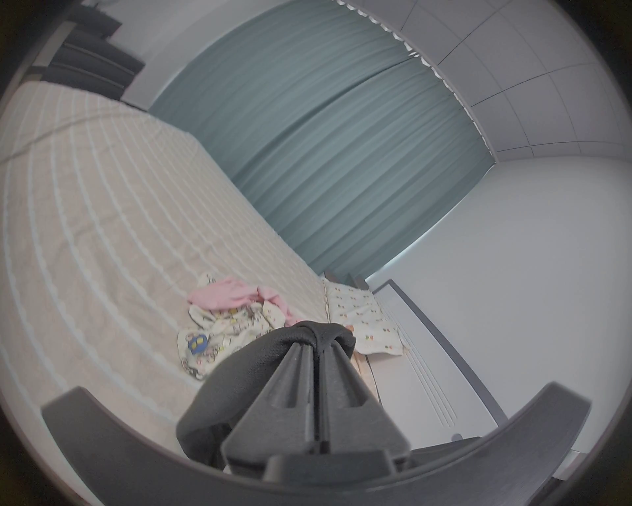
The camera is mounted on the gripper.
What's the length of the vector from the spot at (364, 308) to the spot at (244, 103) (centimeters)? It's about 211cm.
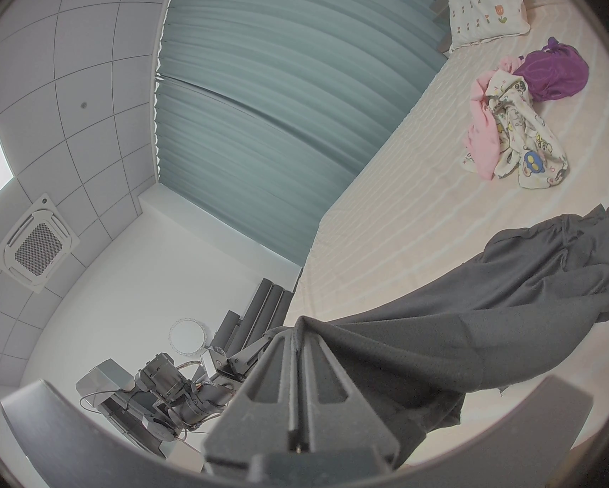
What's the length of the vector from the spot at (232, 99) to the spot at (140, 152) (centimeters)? It's about 163cm.
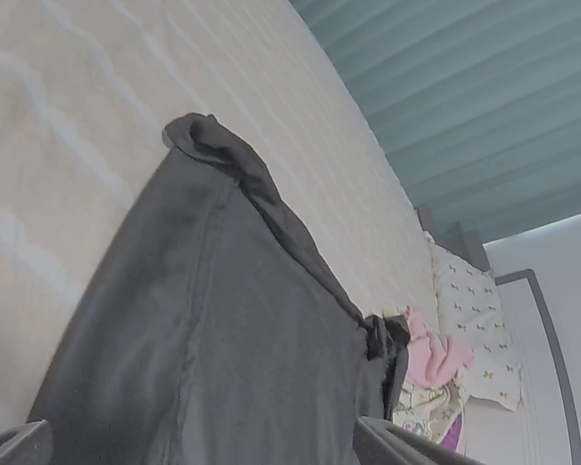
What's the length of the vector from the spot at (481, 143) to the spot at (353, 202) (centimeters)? It's about 128cm.
